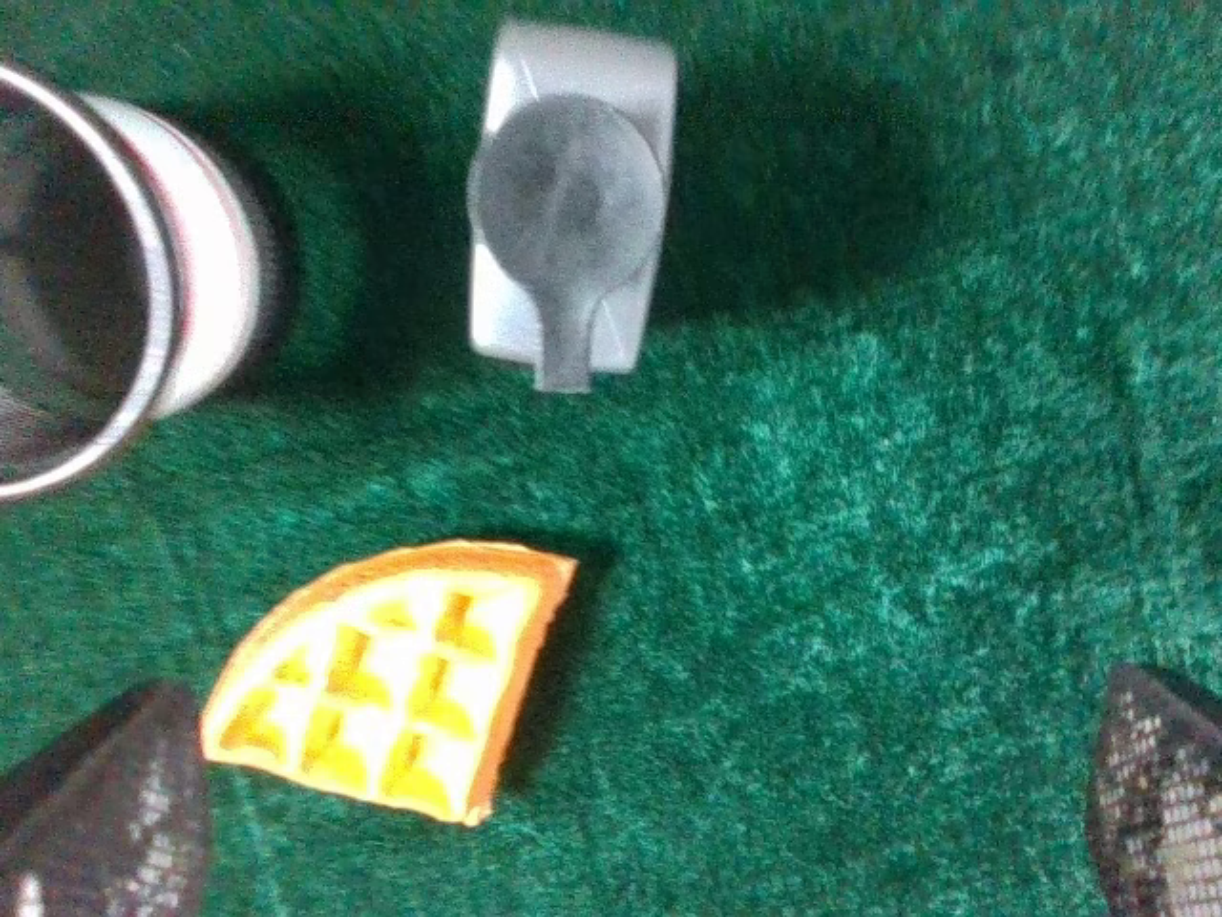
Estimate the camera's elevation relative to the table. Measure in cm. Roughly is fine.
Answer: It's 33 cm up.
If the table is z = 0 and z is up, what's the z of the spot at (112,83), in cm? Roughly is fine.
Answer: Its height is 0 cm.
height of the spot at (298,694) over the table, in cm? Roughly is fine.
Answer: Its height is 4 cm.
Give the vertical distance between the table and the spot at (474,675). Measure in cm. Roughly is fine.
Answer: Its height is 3 cm.
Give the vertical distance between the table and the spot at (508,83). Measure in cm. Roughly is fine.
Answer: Its height is 11 cm.
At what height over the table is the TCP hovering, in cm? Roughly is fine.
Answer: The tips are 22 cm up.
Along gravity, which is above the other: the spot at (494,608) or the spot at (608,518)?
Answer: It's the spot at (494,608).
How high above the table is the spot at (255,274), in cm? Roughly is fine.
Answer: It's 3 cm up.
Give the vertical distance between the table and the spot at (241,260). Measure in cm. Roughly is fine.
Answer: It's 4 cm up.
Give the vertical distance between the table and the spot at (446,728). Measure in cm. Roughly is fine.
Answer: It's 3 cm up.
